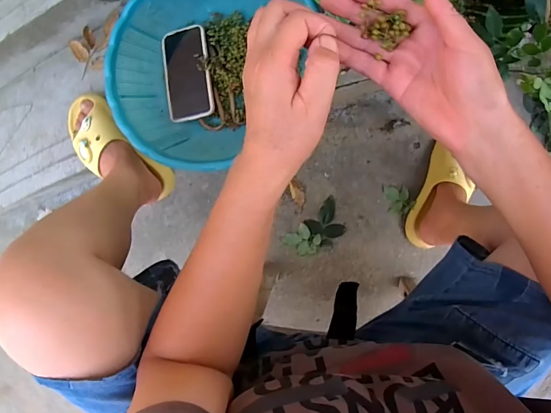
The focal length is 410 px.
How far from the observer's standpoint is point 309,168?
2.776ft

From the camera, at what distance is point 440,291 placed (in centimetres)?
45.2

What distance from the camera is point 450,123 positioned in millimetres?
266

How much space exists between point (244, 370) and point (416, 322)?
0.702ft

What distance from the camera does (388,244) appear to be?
0.83 metres

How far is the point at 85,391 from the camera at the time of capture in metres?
0.32

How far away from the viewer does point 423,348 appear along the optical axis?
0.35 metres

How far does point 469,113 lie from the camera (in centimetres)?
25.2

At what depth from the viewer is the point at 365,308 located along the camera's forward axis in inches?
33.56

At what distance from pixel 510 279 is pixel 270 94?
1.012 feet

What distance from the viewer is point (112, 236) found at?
1.471ft

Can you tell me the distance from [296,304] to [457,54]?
711 mm

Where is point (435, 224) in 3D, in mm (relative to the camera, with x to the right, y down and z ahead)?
(298, 28, 716)

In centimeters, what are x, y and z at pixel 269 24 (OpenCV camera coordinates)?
(-0.5, -12.5, 25.7)

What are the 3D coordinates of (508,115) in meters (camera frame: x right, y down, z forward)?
(0.157, -0.067, 0.239)
